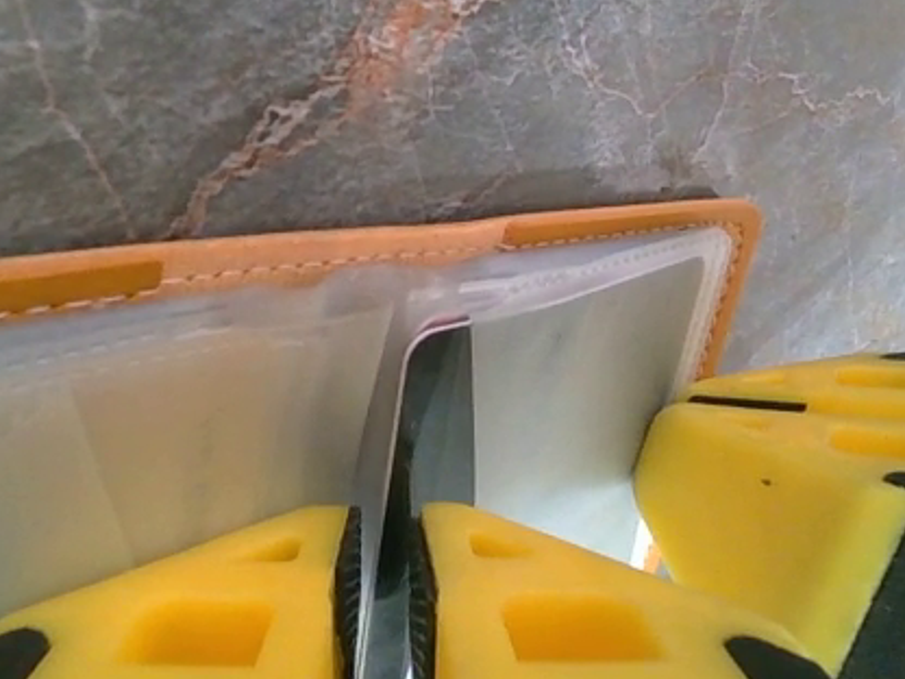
Prompt: distance camera the thin dark credit card near 442,405
In inches, please. Number only.
Response: 3.7

Prompt: Where do I need to move, side to side and up and down, to be pointing at the thin dark credit card near 442,405, in inches? Number only. Positive means right and up.
Response: 0.3, 0.5

